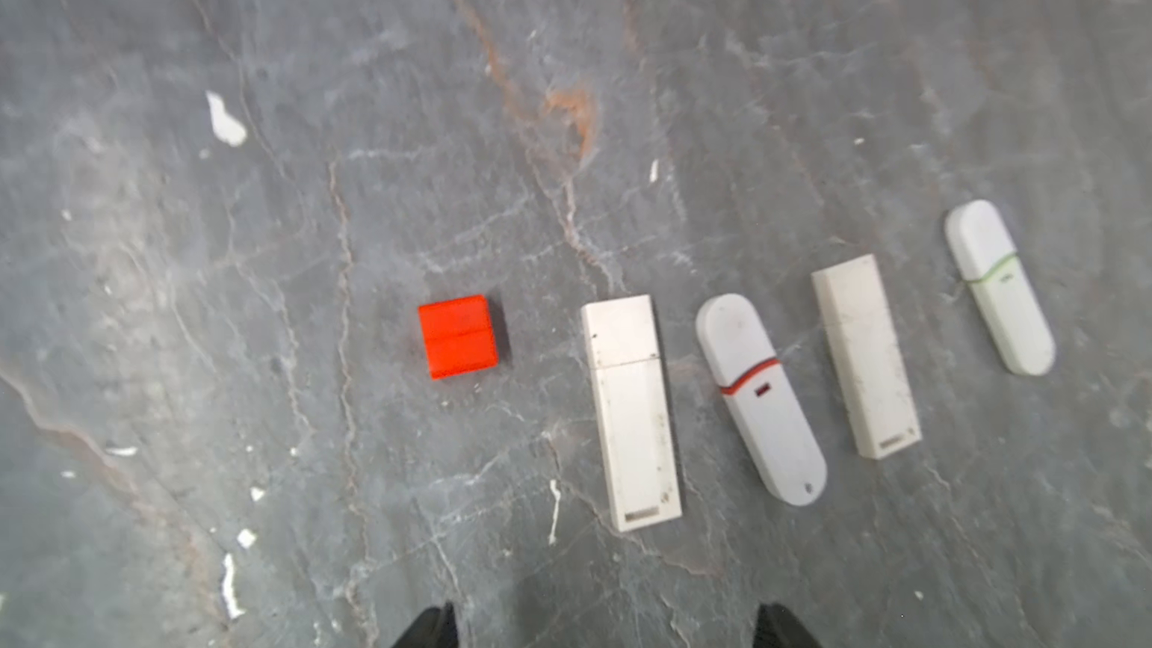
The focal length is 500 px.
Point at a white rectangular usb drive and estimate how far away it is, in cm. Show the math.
Position in the image: (622, 347)
Edge pixels: (596, 419), (667, 408)
Size in pixels = sqrt((667 - 596)^2 + (419 - 408)^2) = 72 px
Real size: about 1.9 cm
Distance from the camera = focal length * real size / size in pixels = 500 * 1.9 / 72 = 13.2 cm
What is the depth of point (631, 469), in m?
0.130
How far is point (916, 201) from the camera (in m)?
0.167
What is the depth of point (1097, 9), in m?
0.194
